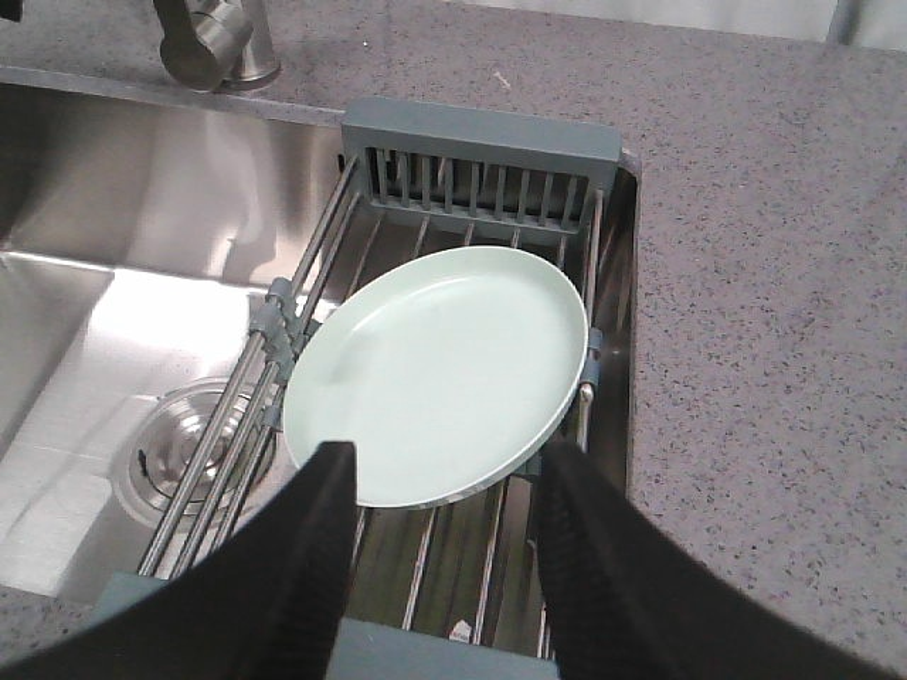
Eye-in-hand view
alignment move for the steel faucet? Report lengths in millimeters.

left: 142 mm, up: 70 mm

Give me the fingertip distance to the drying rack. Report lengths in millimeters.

355 mm

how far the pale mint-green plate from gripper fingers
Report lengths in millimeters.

263 mm

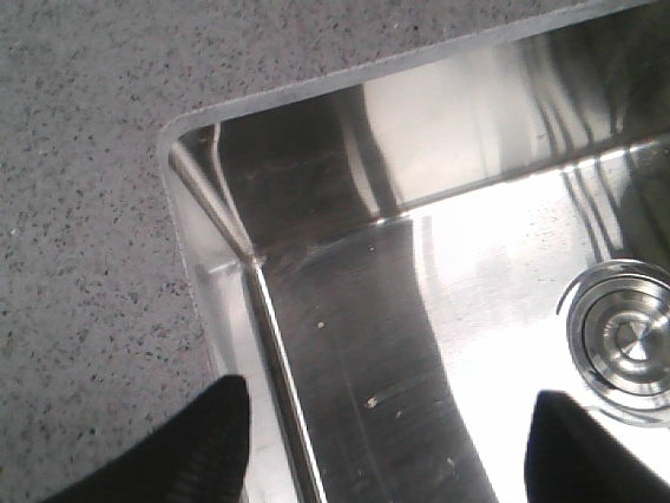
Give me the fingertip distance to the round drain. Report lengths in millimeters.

405 mm

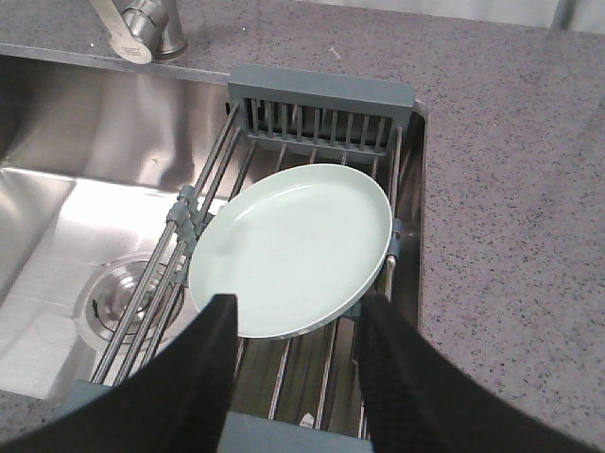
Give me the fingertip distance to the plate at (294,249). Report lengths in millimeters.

261 mm

